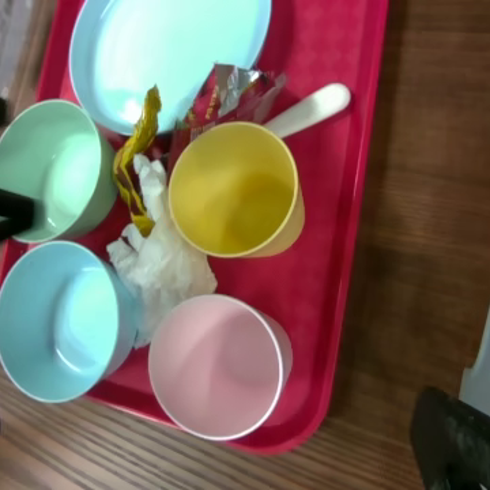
- Which is closer to the gripper's fingertips, the pink cup located at (221, 349) or the light blue bowl located at (66, 308)?
= pink cup
- In the camera image, which side of the yellow cup located at (236, 202) is the gripper on: left or right?
= left
- The yellow cup located at (236, 202) won't move. To reach it, does the light blue bowl located at (66, 308) go up or down in the image?
= up
